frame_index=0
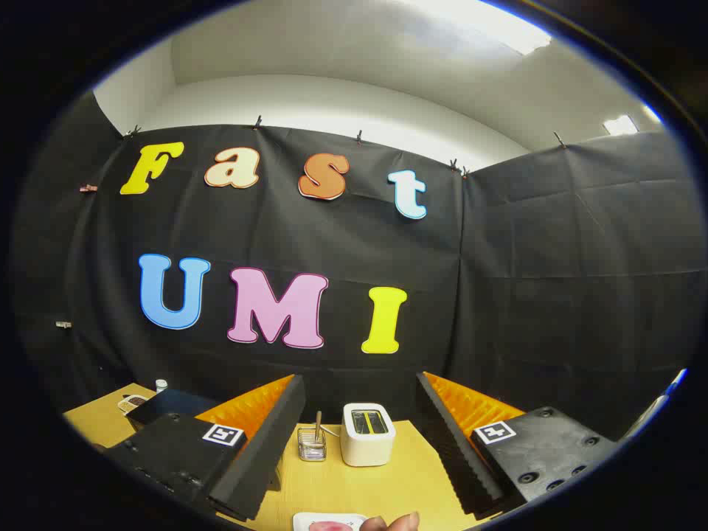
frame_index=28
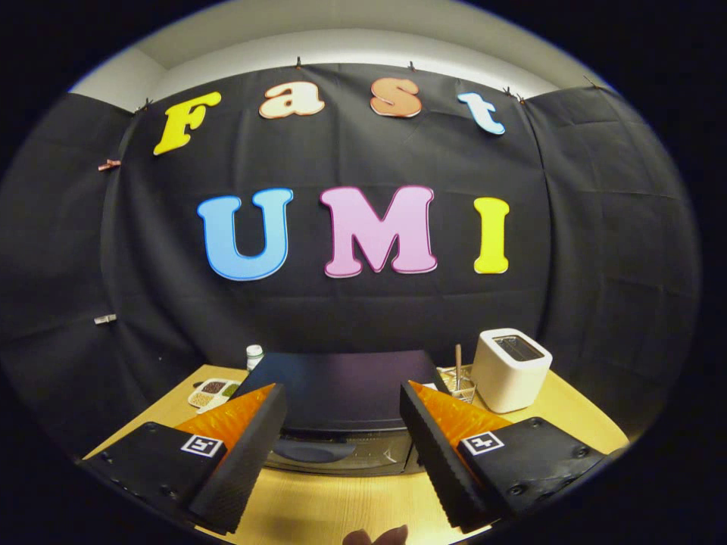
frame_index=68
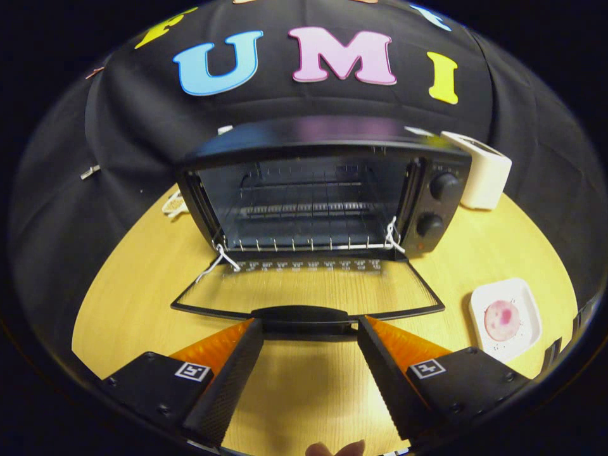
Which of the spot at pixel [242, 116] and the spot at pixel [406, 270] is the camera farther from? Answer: The spot at pixel [242, 116]
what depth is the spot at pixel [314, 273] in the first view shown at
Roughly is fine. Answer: 79 cm
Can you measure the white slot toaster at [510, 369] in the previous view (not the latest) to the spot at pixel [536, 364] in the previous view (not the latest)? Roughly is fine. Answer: 6 cm
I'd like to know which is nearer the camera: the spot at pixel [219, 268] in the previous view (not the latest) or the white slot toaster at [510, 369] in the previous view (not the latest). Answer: The white slot toaster at [510, 369] in the previous view (not the latest)
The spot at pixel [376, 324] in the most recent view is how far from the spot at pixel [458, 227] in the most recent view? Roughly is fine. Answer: 38 cm
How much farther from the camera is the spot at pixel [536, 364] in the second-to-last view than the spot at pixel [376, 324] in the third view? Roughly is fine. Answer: 26 cm
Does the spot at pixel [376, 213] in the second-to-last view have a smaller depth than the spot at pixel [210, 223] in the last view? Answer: No
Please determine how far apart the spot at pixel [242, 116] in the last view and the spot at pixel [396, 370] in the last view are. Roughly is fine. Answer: 75 cm
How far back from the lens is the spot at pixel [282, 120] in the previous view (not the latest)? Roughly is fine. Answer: 61 cm
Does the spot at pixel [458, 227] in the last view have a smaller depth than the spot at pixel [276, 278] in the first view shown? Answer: Yes
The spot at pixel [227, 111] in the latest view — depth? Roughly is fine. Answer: 54 cm
